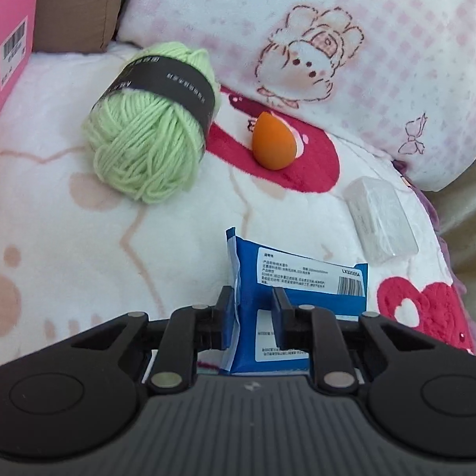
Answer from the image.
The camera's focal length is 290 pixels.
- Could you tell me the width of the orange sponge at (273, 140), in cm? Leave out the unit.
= 3.8
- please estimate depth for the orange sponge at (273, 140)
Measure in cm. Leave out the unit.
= 24.3
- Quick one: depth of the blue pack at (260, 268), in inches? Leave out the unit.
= 6.3
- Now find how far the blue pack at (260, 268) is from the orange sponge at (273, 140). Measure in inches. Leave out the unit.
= 5.0
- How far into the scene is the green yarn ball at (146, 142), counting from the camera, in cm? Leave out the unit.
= 14.2
